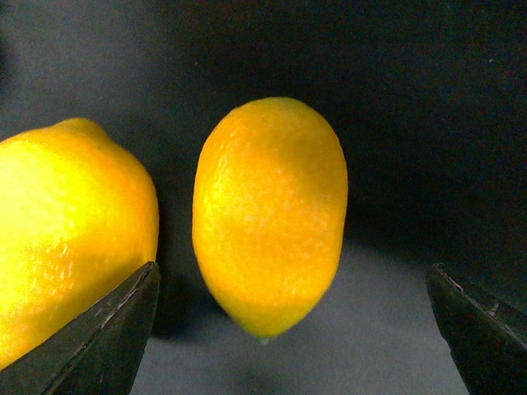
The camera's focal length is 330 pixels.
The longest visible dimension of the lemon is 0.078m.
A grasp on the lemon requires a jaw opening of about 0.048m.
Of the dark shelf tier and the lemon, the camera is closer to the lemon.
